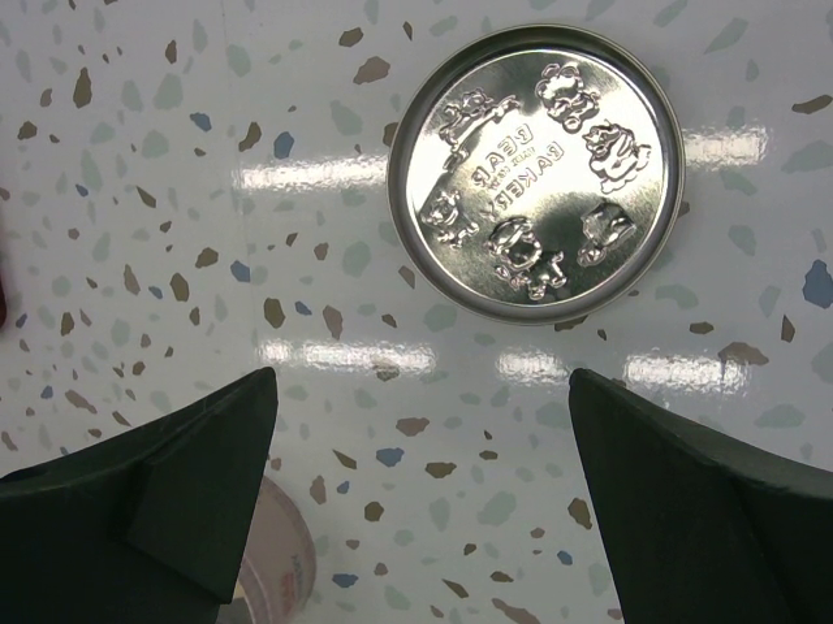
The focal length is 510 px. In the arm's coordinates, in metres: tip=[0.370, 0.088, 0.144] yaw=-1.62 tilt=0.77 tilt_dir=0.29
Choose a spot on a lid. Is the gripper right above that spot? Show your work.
Lid: pixel (536, 172)
Going straight down, the gripper lands at: (495, 318)
Offset right in the image ≈ 0.017 m
Offset up in the image ≈ 0.073 m
Image right, in the arm's axes = (cos(yaw), sin(yaw)) = (cos(-1.62), sin(-1.62)) = (-0.049, -0.999)
Image up, in the arm's axes = (-sin(yaw), cos(yaw)) = (0.999, -0.049)
Move = offset right × image right + offset up × image up = 0.017 × (-0.049, -0.999) + 0.073 × (0.999, -0.049) = (0.072, -0.021) m
New position = tip + move = (0.370, 0.088) + (0.072, -0.021) = (0.442, 0.067) m
Distance to move = √(0.072² + (-0.021)²) = 0.075 m
Lined up (within 0.02 m)? 0.075 ≥ 0.02, so no
